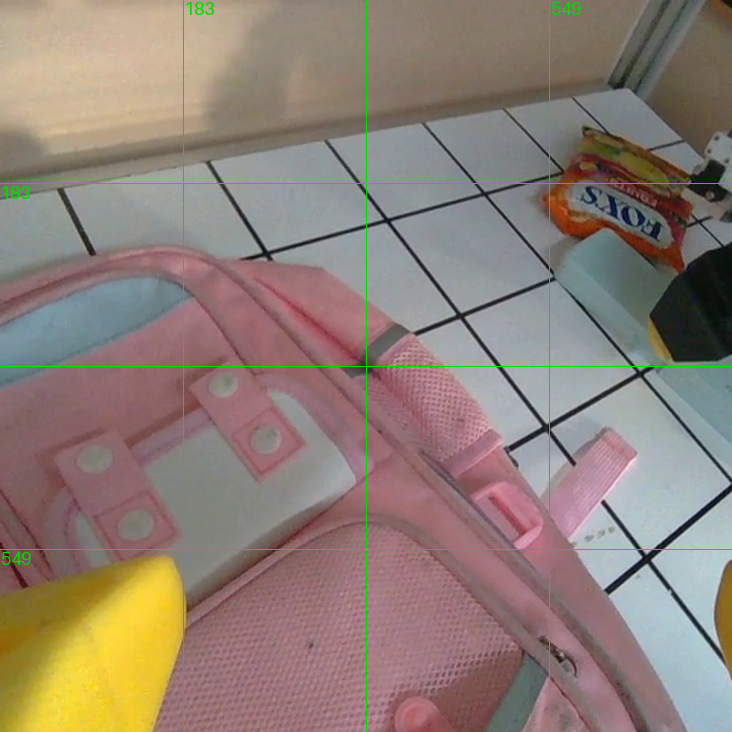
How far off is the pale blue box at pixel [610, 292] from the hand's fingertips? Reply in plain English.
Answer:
The separation between the fingertips and the pale blue box at pixel [610, 292] measures 39.6 cm.
